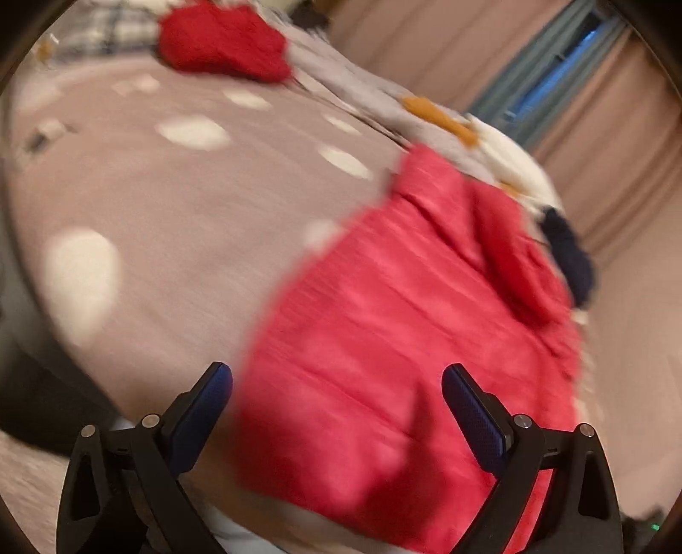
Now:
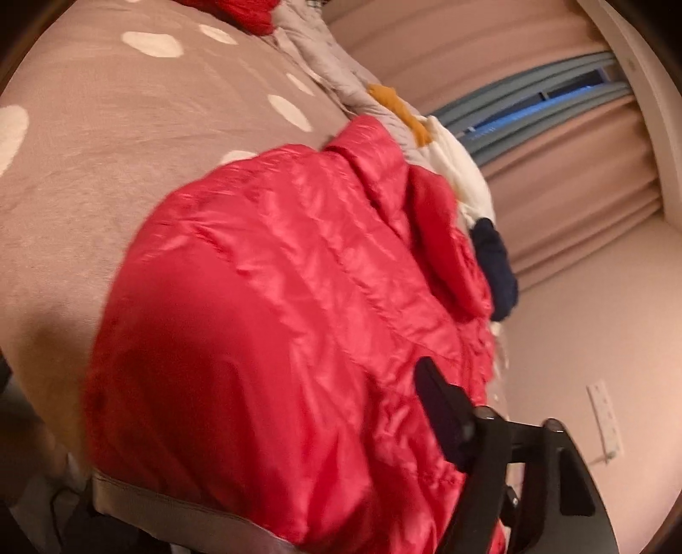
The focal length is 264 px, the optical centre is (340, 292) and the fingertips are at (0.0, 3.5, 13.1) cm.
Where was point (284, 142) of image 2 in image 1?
[353, 200]
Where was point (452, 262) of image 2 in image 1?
[522, 281]
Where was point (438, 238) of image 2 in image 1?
[507, 261]
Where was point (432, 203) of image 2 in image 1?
[498, 228]
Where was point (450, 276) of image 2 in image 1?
[524, 294]
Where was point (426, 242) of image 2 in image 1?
[498, 266]
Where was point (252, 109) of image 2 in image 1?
[313, 173]
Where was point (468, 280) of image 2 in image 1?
[543, 292]
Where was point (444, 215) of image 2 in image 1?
[508, 239]
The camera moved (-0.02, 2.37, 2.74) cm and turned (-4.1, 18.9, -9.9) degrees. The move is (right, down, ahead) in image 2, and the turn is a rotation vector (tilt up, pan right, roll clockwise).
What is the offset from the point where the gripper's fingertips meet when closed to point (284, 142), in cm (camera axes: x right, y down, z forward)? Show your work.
Match in image 1: (353, 200)
Lens distortion: too large to triangulate
Estimated depth ≈ 20.9 cm
Right of the camera ≈ -5.0 cm
Down from the camera ≈ -13.6 cm
Offset = (right, down, depth) - fingertips = (-5.0, -13.6, 20.9) - (0.0, 3.5, 13.1) = (-5.0, -17.1, 7.8) cm
Is that point where the fingertips would close? no
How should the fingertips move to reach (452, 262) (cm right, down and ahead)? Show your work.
Match in image 1: (522, 281)
Lens distortion: too large to triangulate
Estimated depth ≈ 25.5 cm
Right of the camera ≈ 11.7 cm
Down from the camera ≈ -3.1 cm
Offset = (right, down, depth) - fingertips = (11.7, -3.1, 25.5) - (0.0, 3.5, 13.1) = (11.7, -6.6, 12.4) cm
Is that point where the fingertips would close? no
